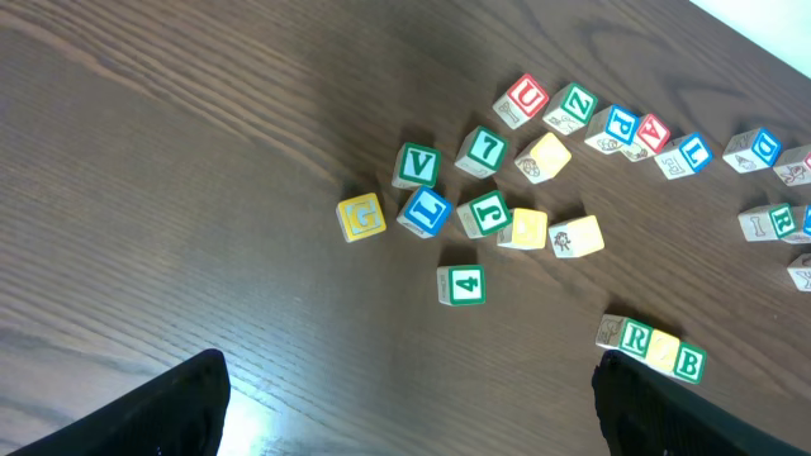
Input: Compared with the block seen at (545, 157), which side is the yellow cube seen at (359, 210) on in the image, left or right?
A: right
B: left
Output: B: left
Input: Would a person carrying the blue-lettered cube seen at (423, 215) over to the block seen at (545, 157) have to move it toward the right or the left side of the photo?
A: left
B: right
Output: B: right
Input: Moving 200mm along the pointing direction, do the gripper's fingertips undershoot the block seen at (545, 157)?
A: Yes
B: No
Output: A: Yes
